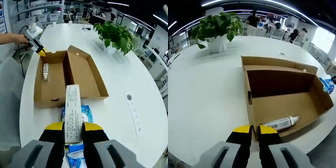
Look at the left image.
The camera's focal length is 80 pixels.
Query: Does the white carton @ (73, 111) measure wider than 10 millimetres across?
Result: yep
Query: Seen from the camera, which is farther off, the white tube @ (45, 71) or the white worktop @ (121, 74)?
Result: white worktop
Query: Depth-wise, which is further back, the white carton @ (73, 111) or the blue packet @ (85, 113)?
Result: blue packet
